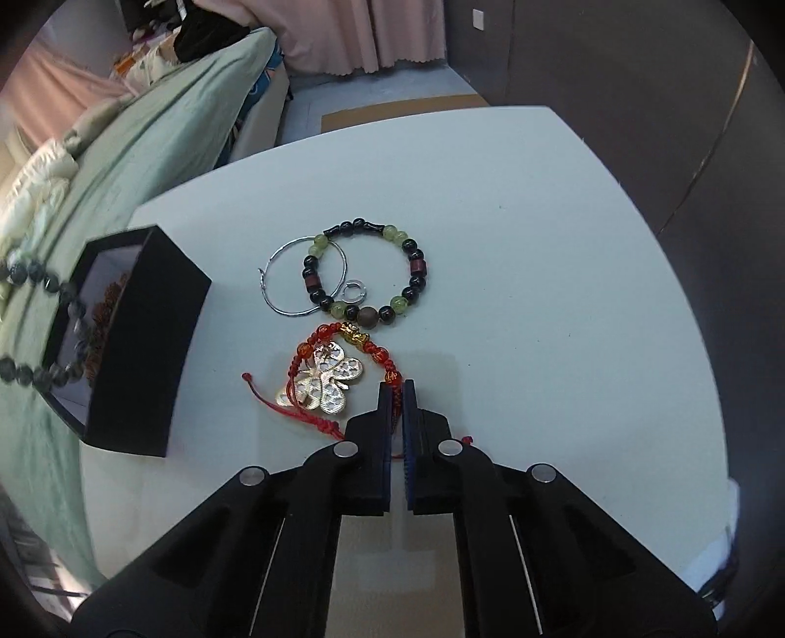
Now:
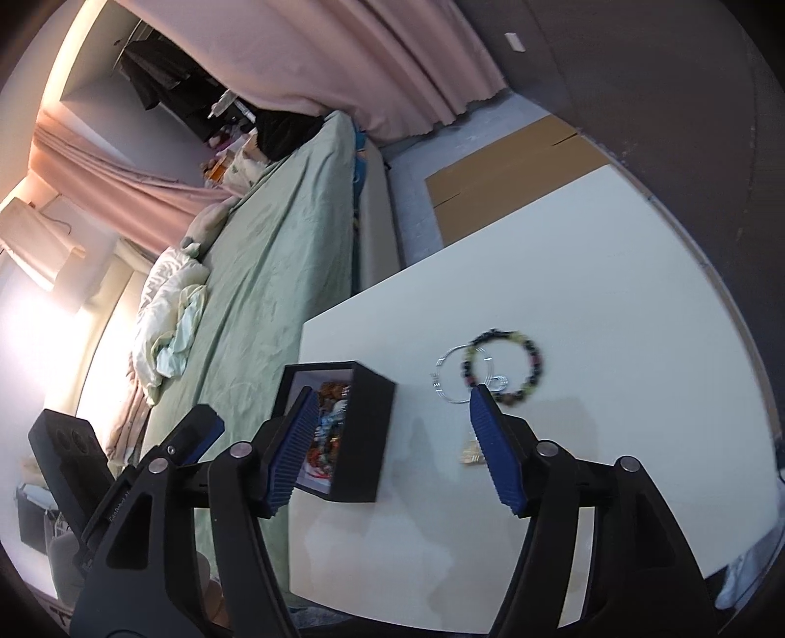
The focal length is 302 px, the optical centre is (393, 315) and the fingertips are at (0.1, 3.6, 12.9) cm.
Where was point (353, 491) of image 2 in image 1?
[125, 433]
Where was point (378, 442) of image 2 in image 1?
[171, 362]
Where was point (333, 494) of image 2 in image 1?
[90, 431]
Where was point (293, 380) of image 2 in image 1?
[93, 265]
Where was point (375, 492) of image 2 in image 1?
[166, 441]
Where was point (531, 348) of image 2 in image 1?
[413, 250]
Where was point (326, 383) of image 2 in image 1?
[126, 272]
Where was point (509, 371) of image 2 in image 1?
[373, 278]
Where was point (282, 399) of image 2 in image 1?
[73, 285]
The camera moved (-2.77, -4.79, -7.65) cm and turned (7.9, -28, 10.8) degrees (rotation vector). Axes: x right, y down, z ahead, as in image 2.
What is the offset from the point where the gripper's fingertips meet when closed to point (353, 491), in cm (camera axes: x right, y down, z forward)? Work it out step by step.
In image 1: (125, 433)
Lens distortion: too large to triangulate
Depth by eye: about 21.3 cm
Right of the camera: about -3.2 cm
Down from the camera: about 14.3 cm
Offset = (right, down, depth) - fingertips = (-3.2, 14.3, 21.3) - (0.1, 3.6, 12.9) = (-3.3, 10.7, 8.4) cm
Between the fingers? no
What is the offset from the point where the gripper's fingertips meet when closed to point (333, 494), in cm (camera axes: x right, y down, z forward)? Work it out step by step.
In image 1: (90, 431)
Lens distortion: too large to triangulate
Depth by eye: about 19.6 cm
Right of the camera: about -4.5 cm
Down from the camera: about 13.6 cm
Offset = (right, down, depth) - fingertips = (-4.5, 13.6, 19.6) - (0.1, 3.6, 12.9) = (-4.6, 10.0, 6.7) cm
Between the fingers? no
